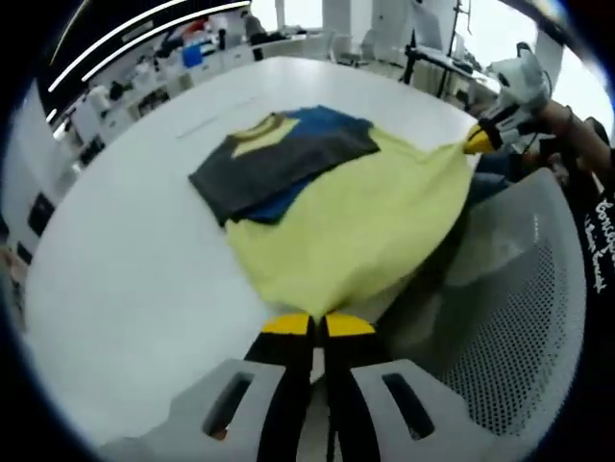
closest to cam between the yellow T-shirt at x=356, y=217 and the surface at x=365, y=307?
the surface at x=365, y=307
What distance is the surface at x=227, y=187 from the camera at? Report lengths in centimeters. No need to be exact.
28 centimeters
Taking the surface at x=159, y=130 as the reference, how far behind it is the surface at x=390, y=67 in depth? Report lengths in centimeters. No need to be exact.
272 centimeters
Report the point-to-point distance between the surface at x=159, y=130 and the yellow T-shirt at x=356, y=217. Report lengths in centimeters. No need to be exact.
68 centimeters
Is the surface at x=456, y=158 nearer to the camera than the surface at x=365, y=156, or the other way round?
the surface at x=456, y=158
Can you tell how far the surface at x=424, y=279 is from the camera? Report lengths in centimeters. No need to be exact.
20 centimeters
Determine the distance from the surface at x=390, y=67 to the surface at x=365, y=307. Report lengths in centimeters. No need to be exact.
486 centimeters
